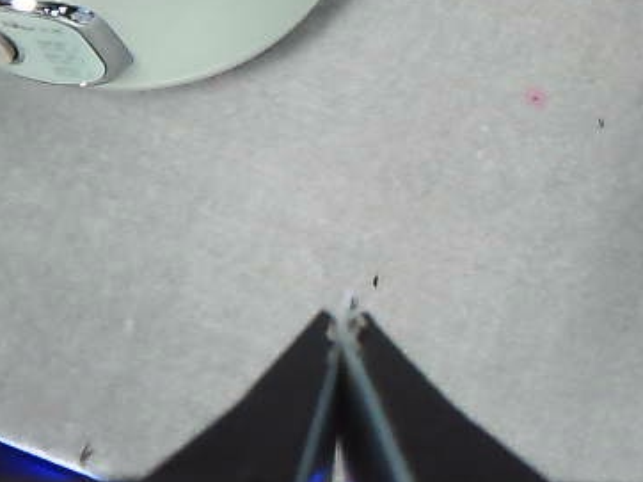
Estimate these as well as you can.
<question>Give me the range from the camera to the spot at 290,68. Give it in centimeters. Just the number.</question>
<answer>43.9</answer>
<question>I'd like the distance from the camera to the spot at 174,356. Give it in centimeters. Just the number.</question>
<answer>41.2</answer>
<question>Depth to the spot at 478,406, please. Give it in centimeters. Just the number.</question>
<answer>40.0</answer>
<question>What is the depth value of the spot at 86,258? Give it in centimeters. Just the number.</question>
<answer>42.3</answer>
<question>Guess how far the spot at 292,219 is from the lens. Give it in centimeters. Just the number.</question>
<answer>42.2</answer>
